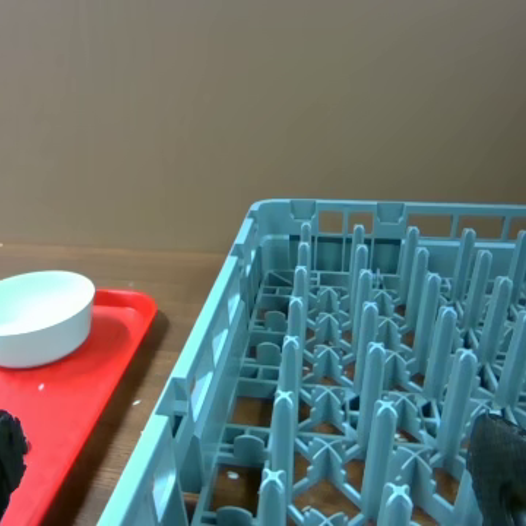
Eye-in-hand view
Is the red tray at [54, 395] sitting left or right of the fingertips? left
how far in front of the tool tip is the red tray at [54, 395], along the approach 23.6 centimeters
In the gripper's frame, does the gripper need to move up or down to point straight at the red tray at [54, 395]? down
